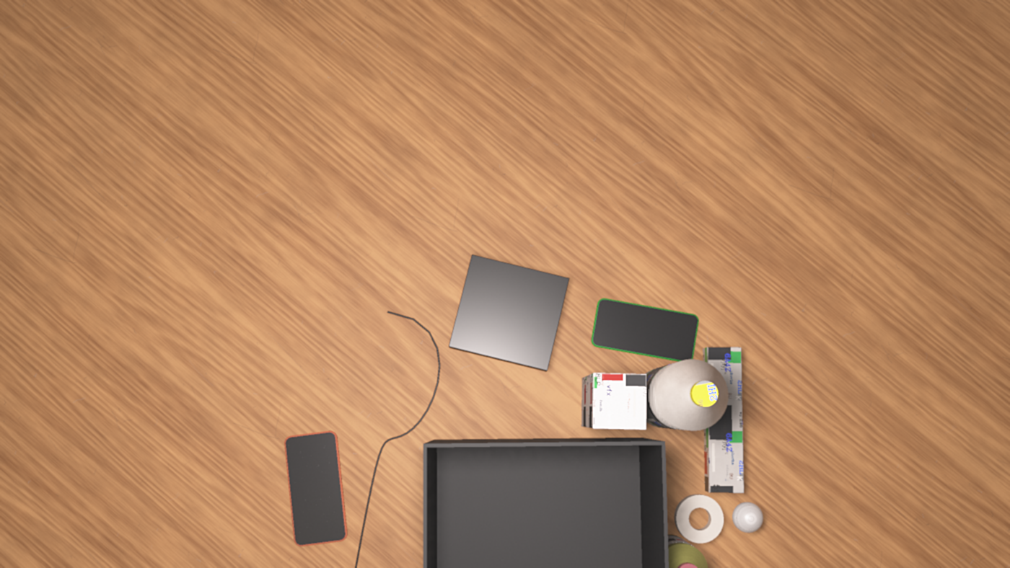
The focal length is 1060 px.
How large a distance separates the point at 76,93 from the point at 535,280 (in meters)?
0.746

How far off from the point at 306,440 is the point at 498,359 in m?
0.299

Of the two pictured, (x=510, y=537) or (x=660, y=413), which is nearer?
(x=660, y=413)

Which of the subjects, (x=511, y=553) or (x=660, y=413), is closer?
(x=660, y=413)

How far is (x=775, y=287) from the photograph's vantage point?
1560mm

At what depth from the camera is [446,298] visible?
155.5 cm

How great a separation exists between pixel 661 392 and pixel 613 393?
73mm

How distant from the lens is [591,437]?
1530 millimetres

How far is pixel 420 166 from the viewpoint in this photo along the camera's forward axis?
1579 mm

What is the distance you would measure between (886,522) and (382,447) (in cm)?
73.1

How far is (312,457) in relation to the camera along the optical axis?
1.518 m

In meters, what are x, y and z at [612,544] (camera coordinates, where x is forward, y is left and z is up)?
(1.511, -0.153, -0.372)

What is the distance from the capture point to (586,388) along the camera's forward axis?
1.462 m

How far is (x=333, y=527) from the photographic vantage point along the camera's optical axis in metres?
1.506

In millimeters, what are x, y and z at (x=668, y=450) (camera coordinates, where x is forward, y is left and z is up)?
(1530, -236, -240)

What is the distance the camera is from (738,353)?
151.2 centimetres

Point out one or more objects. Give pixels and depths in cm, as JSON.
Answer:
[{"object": "ball", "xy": [747, 517], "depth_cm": 147.8}]
